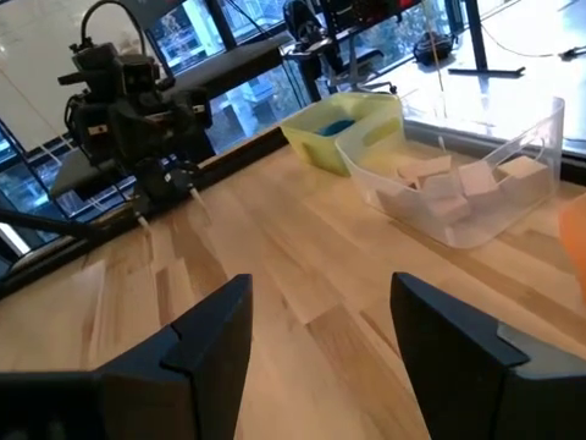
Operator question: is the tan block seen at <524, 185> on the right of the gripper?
yep
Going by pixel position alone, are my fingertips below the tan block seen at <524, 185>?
yep
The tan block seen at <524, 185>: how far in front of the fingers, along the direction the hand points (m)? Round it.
around 0.23 m
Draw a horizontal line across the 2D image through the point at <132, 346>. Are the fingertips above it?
yep
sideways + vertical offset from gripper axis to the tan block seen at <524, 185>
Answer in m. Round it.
0.19 m right / 0.04 m down
